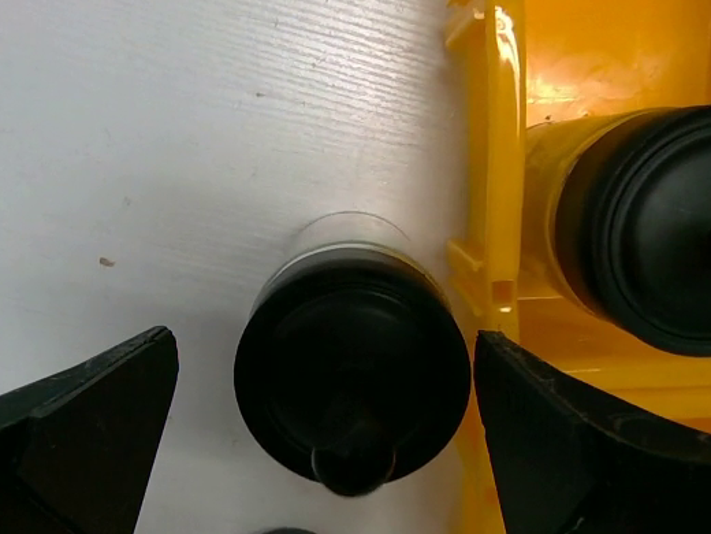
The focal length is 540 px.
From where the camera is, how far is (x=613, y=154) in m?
0.130

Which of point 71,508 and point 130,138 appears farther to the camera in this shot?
point 130,138

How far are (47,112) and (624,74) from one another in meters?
0.243

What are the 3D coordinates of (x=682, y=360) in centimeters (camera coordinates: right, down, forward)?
(10.5, 3.0, 17.3)

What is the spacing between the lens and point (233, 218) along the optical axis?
0.236m

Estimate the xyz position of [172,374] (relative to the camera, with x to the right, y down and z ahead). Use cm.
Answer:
(-4.9, 2.9, 14.3)

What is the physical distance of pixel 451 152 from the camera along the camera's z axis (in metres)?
0.232

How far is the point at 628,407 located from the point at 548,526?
0.083 ft

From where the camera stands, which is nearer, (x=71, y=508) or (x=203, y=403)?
(x=71, y=508)

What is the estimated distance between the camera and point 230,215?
23.6cm

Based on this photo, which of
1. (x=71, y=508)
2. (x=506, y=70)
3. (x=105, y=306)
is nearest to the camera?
(x=71, y=508)

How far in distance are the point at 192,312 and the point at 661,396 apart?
189 millimetres

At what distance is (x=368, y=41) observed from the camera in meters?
0.223

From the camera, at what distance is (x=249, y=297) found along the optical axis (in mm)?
244

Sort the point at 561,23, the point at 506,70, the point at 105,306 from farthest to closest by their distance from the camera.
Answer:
the point at 105,306
the point at 561,23
the point at 506,70

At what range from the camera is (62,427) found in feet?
0.287

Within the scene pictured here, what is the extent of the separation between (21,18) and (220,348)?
0.162 meters

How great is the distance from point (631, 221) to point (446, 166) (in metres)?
0.115

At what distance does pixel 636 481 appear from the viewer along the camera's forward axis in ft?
0.219

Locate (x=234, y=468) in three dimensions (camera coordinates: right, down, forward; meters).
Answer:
(-0.060, 0.100, 0.261)

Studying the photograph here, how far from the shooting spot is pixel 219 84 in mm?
225

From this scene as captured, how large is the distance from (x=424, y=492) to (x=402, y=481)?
0.013 m
